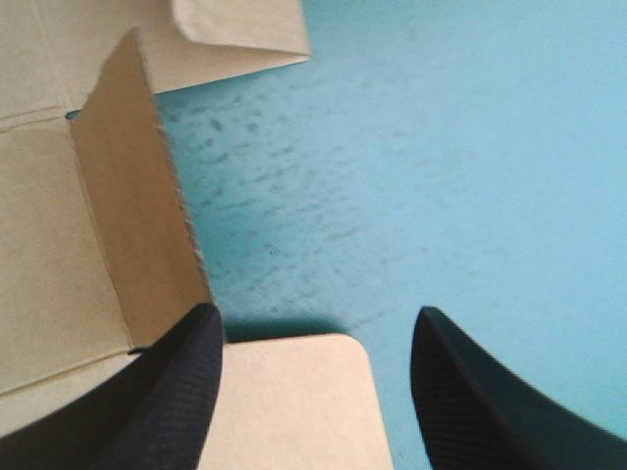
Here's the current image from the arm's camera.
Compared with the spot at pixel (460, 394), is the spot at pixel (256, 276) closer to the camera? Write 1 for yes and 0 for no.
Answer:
0
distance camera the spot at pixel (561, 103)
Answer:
approximately 25.5 centimeters
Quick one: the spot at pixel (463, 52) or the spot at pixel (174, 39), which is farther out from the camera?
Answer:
the spot at pixel (463, 52)
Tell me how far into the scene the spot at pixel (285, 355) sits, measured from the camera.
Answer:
approximately 23.0 centimeters
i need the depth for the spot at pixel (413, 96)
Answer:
approximately 22.9 centimeters
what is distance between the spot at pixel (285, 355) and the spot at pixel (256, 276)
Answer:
approximately 4.2 centimeters
